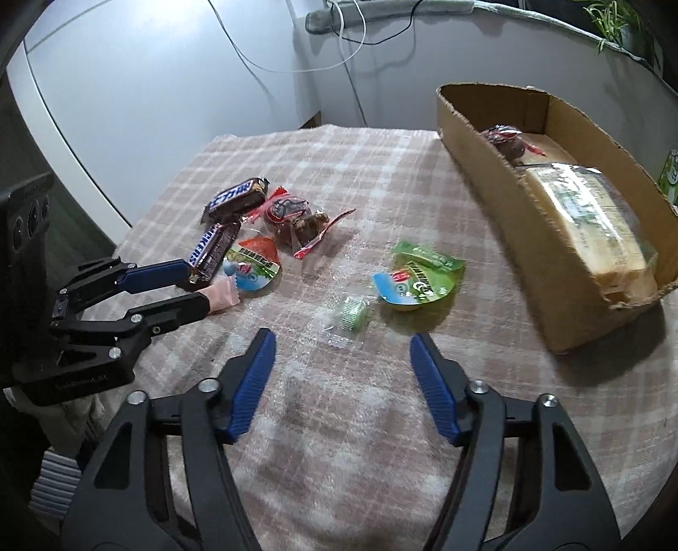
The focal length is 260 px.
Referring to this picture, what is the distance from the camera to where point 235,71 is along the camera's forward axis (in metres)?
0.396

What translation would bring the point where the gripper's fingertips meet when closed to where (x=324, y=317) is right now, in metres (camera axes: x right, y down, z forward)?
(-0.011, -0.006, 0.031)

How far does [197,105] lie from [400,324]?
49.2 cm

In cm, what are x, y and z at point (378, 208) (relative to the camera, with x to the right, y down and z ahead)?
(3.1, -4.8, 20.6)

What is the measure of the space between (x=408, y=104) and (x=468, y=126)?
0.550m

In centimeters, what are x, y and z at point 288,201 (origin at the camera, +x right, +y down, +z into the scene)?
(-3.9, -5.1, 19.1)

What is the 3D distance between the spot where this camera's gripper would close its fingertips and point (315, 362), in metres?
0.027

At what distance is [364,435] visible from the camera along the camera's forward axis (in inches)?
4.43

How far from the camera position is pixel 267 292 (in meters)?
0.181

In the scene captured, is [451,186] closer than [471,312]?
No

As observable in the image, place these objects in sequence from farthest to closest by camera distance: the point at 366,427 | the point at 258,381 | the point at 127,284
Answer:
the point at 127,284 → the point at 366,427 → the point at 258,381

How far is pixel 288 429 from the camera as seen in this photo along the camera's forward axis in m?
0.122

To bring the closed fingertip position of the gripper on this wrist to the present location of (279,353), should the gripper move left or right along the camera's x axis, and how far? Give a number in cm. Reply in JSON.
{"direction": "left", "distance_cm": 3.8}

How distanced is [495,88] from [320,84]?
22.98 inches

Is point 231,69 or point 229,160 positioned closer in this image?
point 229,160

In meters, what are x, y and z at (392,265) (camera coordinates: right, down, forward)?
(0.035, -0.002, 0.173)

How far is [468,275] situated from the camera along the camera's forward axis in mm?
155

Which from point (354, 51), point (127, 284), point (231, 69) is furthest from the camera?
point (354, 51)

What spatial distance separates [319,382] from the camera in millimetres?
135

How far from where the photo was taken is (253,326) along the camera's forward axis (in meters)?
0.165

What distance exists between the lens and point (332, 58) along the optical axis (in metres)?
0.535

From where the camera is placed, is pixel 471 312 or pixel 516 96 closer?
pixel 471 312

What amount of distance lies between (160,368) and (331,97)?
76.5 centimetres

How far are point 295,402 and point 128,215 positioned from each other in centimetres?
39.2

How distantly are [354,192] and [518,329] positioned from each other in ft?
0.557

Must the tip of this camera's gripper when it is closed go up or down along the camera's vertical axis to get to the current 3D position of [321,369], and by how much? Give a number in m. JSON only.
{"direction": "down", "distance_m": 0.021}

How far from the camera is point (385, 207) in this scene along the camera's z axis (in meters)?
0.205
